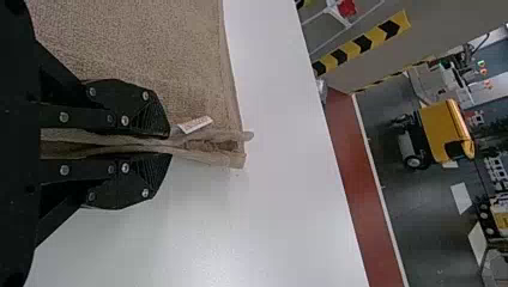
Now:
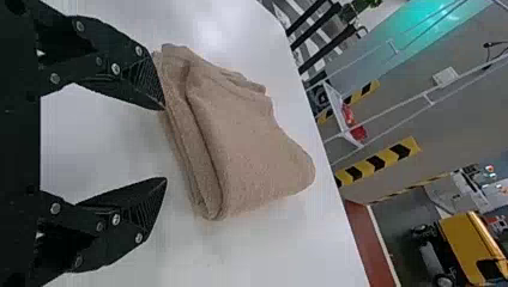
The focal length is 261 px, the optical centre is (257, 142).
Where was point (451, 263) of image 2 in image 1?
[422, 146]
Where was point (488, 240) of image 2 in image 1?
[459, 124]
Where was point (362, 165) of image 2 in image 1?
[348, 47]
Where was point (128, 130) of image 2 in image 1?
out of view
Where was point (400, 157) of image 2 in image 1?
[388, 35]
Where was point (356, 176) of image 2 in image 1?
[341, 60]
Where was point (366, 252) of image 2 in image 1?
[345, 136]
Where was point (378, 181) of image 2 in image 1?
[363, 65]
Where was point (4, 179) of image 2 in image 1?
on the gripper
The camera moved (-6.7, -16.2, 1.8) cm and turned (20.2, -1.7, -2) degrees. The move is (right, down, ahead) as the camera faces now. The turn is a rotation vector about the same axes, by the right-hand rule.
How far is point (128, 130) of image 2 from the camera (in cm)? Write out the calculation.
In image 1: out of view, so can't triangulate
Depth ≈ 25.1 cm
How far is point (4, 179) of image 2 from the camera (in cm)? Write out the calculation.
In image 1: it moves with the camera, so can't triangulate
Depth ≈ 10.0 cm
